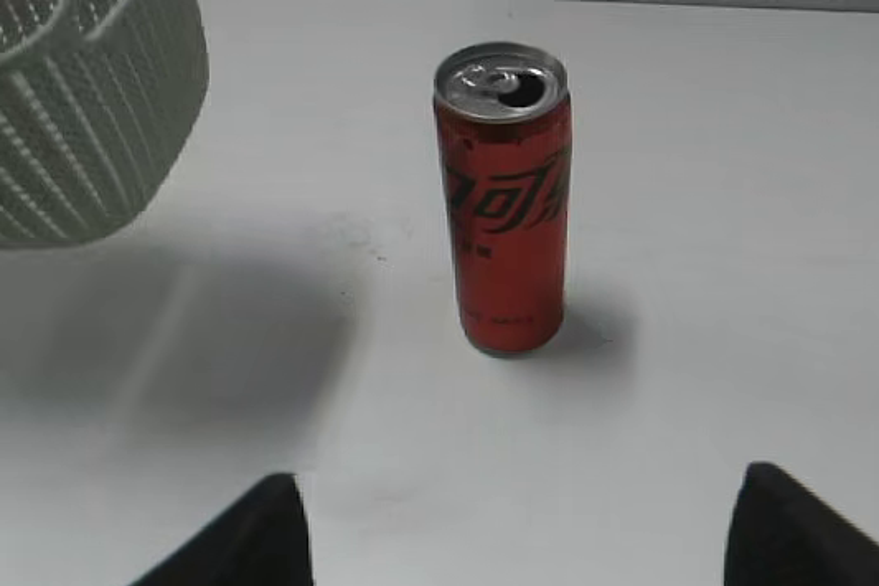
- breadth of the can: 5.2cm
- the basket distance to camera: 27.6cm
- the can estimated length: 14.4cm
